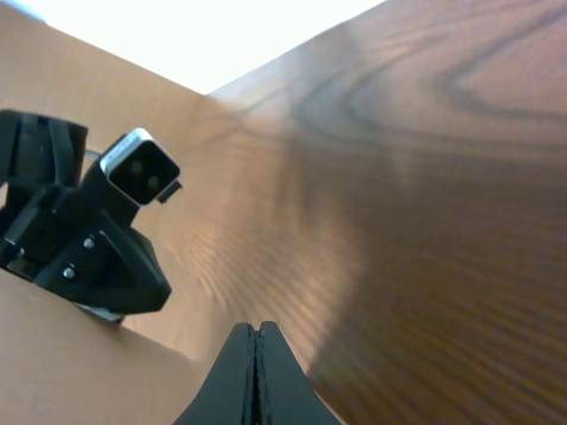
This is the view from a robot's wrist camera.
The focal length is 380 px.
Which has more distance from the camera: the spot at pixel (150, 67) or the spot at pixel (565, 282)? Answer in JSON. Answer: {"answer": "spot at pixel (150, 67)"}
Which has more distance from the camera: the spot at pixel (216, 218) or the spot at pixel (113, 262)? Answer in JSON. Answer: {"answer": "spot at pixel (216, 218)"}
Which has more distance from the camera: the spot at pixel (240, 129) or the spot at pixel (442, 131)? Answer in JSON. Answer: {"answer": "spot at pixel (240, 129)"}
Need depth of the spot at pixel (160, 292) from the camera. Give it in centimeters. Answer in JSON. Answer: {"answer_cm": 21.0}
